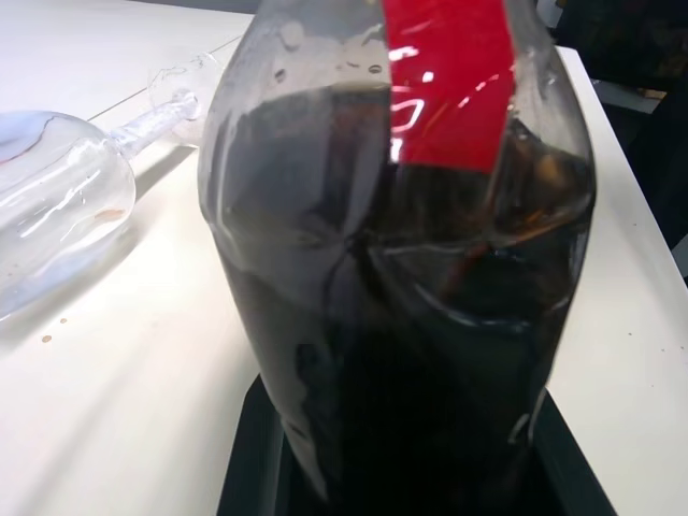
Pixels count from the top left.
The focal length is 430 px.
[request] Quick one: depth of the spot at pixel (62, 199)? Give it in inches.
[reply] Approximately 7.3 inches
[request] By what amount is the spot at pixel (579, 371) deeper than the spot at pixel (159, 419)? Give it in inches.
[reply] Approximately 0.9 inches
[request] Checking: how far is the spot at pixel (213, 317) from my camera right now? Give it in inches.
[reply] Approximately 7.1 inches
